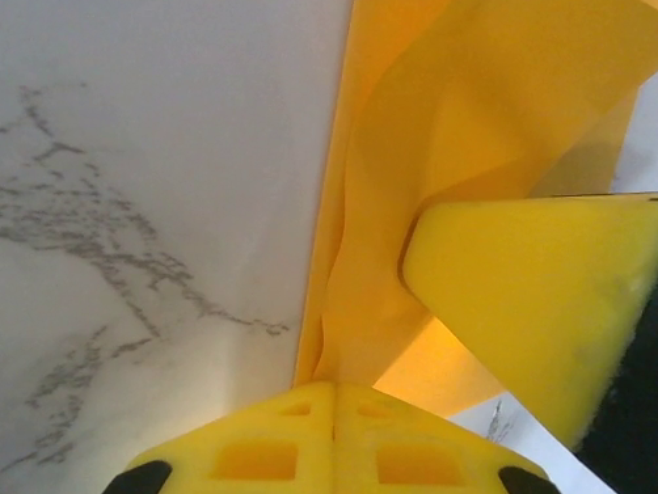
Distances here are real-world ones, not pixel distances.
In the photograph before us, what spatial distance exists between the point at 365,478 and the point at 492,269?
36mm

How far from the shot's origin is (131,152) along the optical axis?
5.9cm

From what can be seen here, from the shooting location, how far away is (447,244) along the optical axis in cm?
8.4

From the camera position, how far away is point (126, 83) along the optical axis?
56 millimetres

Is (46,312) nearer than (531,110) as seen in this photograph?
Yes

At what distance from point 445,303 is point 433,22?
1.73 inches

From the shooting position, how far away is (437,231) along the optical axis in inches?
3.41

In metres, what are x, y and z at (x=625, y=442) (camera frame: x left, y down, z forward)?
(-0.038, 0.025, 0.065)

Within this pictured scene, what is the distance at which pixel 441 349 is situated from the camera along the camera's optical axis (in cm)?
10.7

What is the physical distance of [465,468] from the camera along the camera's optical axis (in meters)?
0.063

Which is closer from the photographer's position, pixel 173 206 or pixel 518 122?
pixel 173 206

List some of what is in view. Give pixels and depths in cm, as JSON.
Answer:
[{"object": "paper", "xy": [435, 189], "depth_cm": 9.2}]

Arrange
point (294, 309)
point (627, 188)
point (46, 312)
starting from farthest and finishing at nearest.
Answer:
point (627, 188) > point (294, 309) > point (46, 312)

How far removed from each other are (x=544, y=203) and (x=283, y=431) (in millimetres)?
49

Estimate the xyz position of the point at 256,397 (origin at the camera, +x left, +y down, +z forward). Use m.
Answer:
(0.012, 0.024, 0.082)

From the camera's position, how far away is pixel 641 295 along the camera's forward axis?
63 millimetres

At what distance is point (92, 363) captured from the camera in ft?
0.207
